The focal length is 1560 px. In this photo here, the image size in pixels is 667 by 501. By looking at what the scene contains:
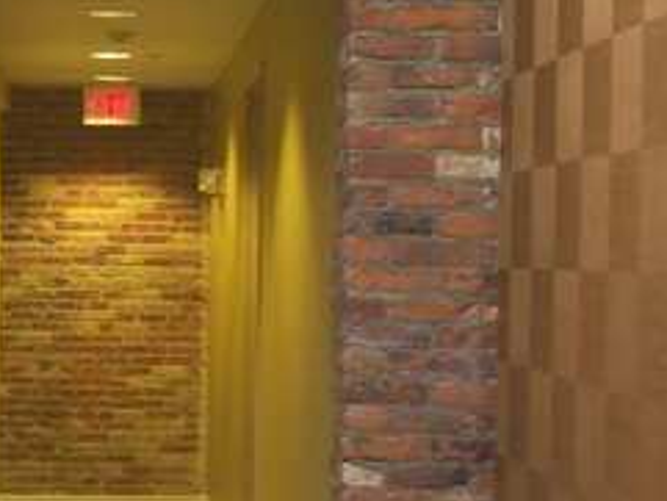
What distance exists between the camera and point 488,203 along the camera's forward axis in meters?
4.11

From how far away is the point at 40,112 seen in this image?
10185 mm

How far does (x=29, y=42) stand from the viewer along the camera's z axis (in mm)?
8046

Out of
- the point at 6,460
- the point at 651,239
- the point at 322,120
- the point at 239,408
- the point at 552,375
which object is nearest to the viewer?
the point at 651,239

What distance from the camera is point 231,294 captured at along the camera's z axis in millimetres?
8394

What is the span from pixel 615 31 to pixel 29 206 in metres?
7.50

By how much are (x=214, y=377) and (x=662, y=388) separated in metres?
6.79

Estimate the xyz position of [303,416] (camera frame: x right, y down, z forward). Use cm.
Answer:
(-10, 57, 534)

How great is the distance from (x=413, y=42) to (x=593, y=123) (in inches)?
33.9

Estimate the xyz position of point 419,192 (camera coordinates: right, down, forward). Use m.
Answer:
(0.22, -0.15, 4.10)

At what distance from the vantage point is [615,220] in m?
3.21

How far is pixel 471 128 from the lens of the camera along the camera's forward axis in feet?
13.5

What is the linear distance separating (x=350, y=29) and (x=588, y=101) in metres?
0.88

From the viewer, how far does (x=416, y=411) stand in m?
4.10

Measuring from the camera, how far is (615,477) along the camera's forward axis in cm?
319

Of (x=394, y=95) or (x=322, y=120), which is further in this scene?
(x=322, y=120)

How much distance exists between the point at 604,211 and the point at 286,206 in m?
2.74

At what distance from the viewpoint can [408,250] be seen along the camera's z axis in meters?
4.10

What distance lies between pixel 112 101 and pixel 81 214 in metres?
1.11

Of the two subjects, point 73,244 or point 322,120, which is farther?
point 73,244

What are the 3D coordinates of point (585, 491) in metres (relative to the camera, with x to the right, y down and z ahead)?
(0.53, 0.51, 3.38)

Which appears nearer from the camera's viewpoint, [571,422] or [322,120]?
[571,422]

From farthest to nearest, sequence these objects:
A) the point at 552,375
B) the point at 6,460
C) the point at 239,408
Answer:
the point at 6,460 > the point at 239,408 > the point at 552,375
